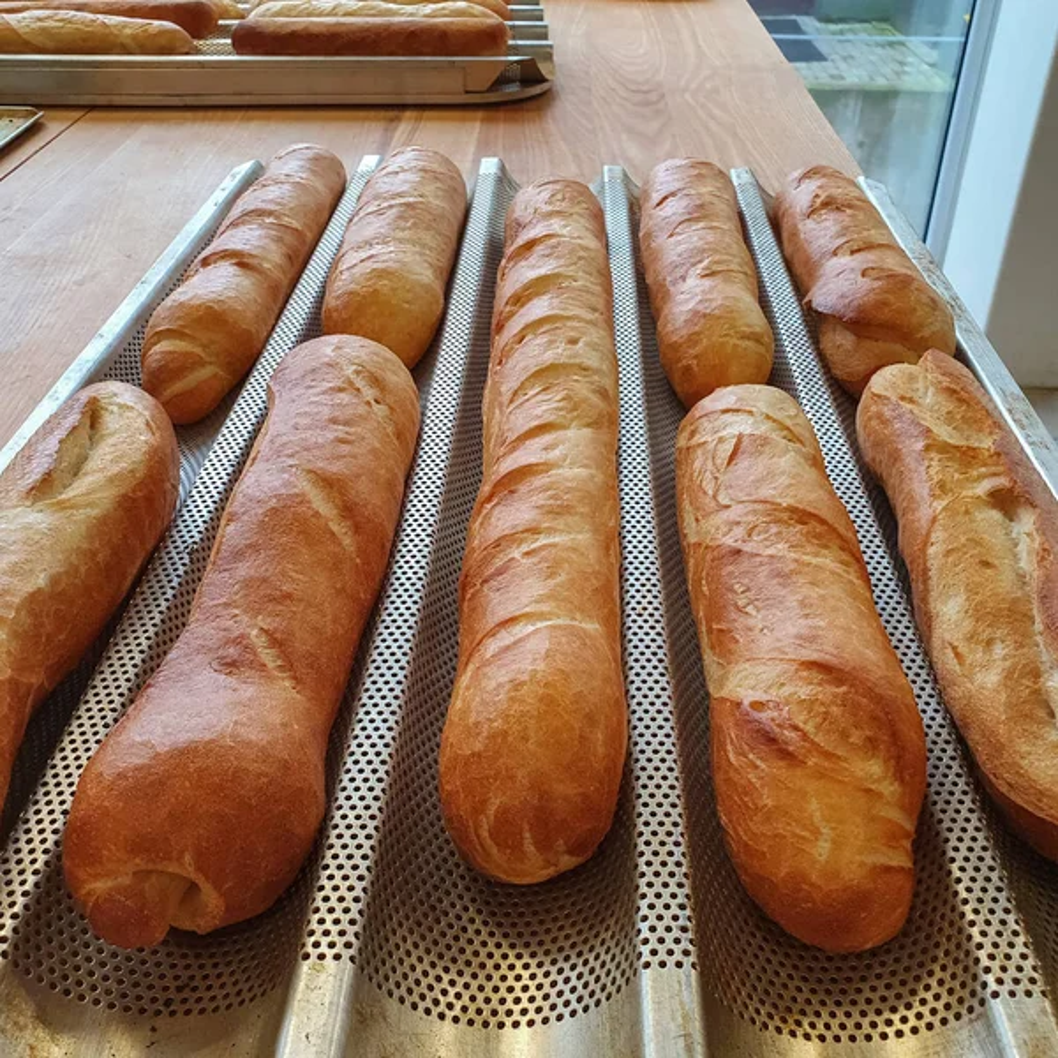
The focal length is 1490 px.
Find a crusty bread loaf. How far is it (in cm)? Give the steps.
Position in the image: (542, 561)
Endpoints: (526, 879), (563, 180)
Span in pixels = √((563 - 526)² + (879 - 180)²) = 700 px
Real span ≈ 33.0 cm
Distance from the camera = focal length × real span / span in pixels = 1490 × 33.0 / 700 = 70.2 cm
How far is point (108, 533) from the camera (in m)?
0.729
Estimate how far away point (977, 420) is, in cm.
79.3
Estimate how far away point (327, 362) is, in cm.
83.8
